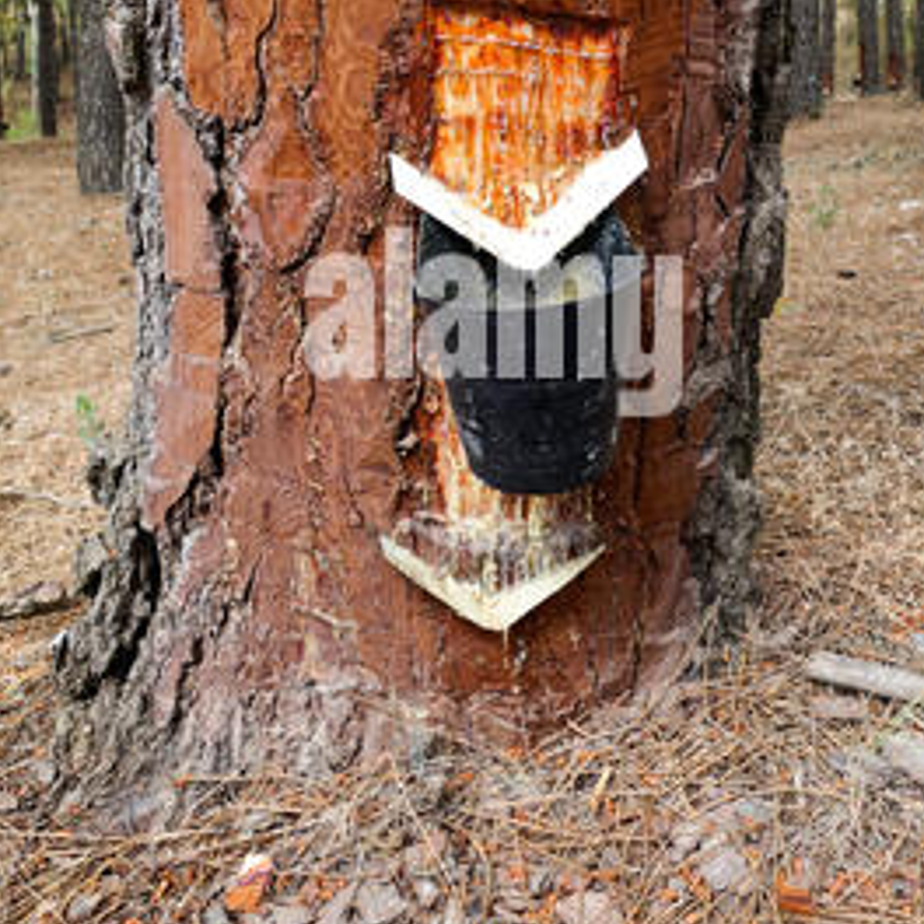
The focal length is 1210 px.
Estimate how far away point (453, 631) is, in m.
0.929
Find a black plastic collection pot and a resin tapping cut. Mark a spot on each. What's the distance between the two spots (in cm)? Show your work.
Black plastic collection pot: pixel (533, 355), depth ≈ 75.7 cm
Resin tapping cut: pixel (516, 215), depth ≈ 84.8 cm
Offset across the image ≈ 9.9 cm
Depth offset = 84.8 - 75.7 = 9.1 cm
Straight-line distance = sqrt(offset across the image^2 + depth offset^2) = sqrt(9.9^2 + 9.1^2) = 13.4 cm
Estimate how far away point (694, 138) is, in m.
0.905
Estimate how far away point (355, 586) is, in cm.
93.0
